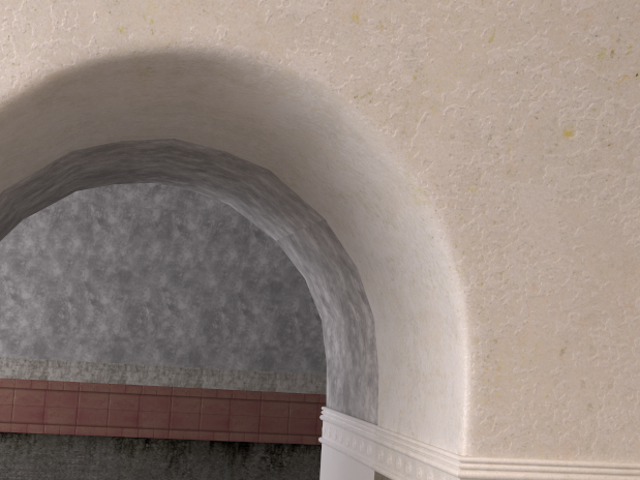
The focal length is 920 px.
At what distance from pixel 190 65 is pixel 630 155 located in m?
2.02

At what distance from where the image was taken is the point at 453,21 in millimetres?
3753

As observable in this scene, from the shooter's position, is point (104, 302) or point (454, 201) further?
point (104, 302)

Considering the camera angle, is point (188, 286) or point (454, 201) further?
point (188, 286)

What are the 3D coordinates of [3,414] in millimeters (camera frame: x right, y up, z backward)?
(-4018, -2213, -11493)

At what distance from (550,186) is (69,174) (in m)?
3.24

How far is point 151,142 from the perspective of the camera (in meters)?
5.47

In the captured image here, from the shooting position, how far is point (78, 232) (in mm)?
11390

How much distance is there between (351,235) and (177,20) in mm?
2097

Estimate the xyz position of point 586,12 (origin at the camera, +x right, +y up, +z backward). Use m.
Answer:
(1.10, 0.93, -3.82)

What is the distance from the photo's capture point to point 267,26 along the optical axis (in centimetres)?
364

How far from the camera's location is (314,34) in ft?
12.1

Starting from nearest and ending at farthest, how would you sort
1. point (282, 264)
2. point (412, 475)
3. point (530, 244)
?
1. point (530, 244)
2. point (412, 475)
3. point (282, 264)

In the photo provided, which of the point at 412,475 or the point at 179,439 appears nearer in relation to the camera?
the point at 412,475

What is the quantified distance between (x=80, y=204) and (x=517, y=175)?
799 centimetres

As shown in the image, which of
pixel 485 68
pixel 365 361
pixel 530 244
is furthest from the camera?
pixel 365 361

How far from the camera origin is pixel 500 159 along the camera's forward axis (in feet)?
13.5

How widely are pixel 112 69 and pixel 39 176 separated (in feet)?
6.18

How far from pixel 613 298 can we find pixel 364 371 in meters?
1.91

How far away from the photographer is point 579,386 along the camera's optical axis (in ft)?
14.6

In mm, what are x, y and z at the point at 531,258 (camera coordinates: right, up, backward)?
(981, -83, -4311)

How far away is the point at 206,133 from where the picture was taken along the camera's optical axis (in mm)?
5141

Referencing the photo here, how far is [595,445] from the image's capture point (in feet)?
14.7
